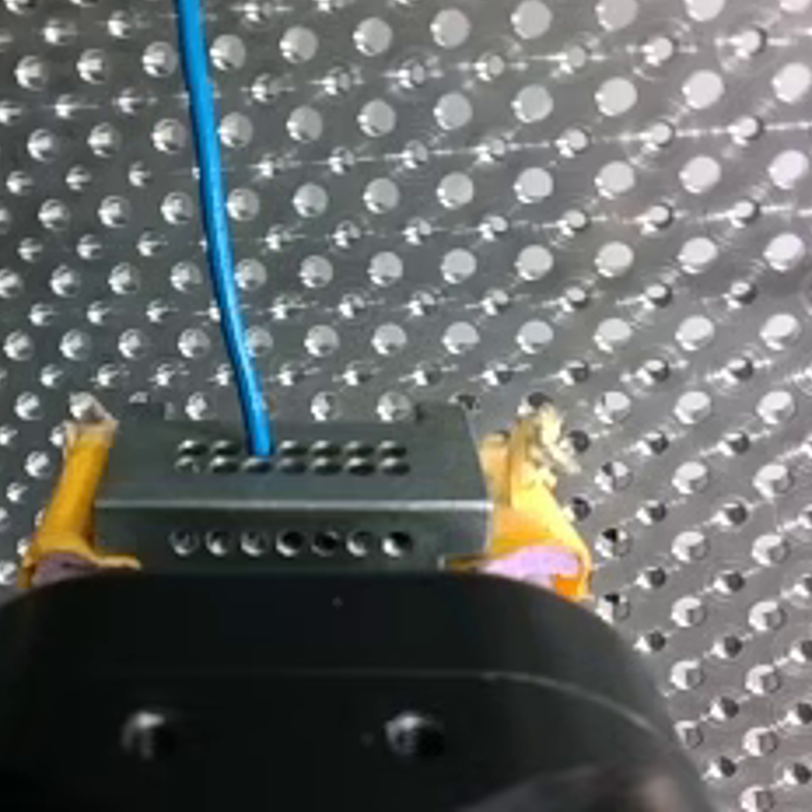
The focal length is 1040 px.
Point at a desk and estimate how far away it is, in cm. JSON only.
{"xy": [778, 236], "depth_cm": 25.8}
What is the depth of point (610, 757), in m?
0.07
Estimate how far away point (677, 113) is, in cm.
25.6
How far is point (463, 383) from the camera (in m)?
0.29
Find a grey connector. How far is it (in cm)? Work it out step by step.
Position in the image: (285, 474)
Endpoints: (99, 486), (484, 486)
Apparent span = 484 - 99 = 385 px
Actual span ≈ 4.4 cm
Distance from the camera = focal length × actual span / apparent span = 1040 × 4.4 / 385 = 11.9 cm
